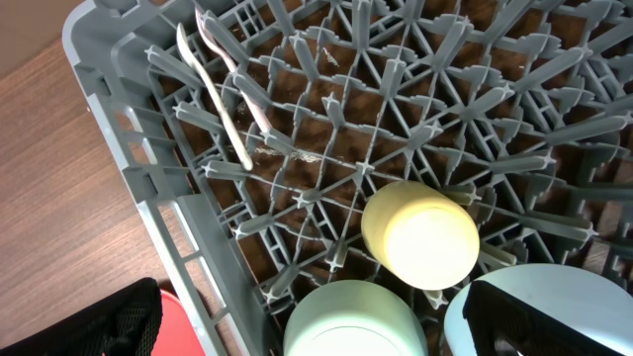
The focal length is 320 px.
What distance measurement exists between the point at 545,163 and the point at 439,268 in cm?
10.4

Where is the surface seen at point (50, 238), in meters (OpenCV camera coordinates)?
(-0.308, 0.072, 0.372)

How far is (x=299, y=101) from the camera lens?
31.1cm

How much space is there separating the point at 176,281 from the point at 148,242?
143mm

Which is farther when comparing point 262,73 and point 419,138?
point 262,73

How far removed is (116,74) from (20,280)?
0.941 feet

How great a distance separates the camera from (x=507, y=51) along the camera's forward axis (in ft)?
0.962

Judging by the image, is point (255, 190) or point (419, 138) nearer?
point (419, 138)

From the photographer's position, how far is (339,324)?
222mm

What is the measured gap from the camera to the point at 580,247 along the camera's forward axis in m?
0.269

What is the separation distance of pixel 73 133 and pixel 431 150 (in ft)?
1.302

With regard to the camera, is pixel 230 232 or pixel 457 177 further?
pixel 230 232

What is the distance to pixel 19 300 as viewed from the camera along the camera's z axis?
0.376m

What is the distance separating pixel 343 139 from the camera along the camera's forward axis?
31.6cm

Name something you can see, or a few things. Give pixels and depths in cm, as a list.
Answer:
- yellow cup [420,232]: 19.4 cm
- grey rack [149,168]: 26.6 cm

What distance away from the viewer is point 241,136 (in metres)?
0.309

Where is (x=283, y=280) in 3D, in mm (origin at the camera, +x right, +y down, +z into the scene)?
(-28, 96, 297)

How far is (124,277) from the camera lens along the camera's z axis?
1.167 ft
